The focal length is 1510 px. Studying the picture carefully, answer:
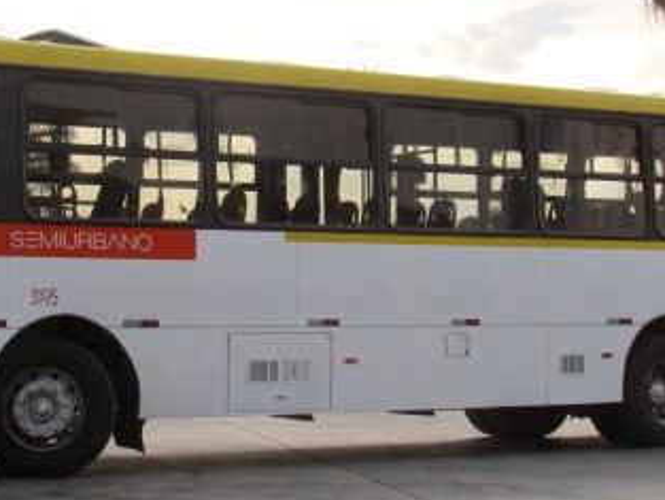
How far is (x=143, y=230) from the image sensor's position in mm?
12046

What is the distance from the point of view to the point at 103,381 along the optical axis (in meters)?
11.7

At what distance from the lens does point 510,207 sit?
1409 cm

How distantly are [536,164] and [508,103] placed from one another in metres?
0.64

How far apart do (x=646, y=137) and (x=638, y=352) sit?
2.12 m

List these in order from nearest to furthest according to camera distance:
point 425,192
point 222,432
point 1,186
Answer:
point 1,186, point 425,192, point 222,432

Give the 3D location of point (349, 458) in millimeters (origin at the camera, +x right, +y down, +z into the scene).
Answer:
(158, 1937, 14073)

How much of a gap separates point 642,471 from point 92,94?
18.4 ft

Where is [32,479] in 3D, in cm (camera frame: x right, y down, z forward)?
(-229, 176, 1151)

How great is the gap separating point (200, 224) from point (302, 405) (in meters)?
1.74

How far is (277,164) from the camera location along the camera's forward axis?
41.7ft

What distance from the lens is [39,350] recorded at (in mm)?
11537

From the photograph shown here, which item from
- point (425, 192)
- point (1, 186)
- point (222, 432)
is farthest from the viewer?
point (222, 432)

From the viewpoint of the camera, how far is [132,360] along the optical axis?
39.2 ft

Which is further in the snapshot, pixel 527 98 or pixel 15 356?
pixel 527 98

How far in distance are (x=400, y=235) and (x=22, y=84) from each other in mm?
3643

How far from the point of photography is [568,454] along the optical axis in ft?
48.0

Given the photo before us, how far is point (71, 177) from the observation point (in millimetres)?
11731

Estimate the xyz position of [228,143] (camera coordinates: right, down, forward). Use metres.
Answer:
(-0.86, -0.88, 12.46)

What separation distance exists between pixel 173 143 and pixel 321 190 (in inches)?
57.8

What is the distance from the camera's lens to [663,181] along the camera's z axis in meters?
15.0

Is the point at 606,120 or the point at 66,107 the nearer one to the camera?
the point at 66,107

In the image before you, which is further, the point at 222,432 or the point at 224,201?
the point at 222,432
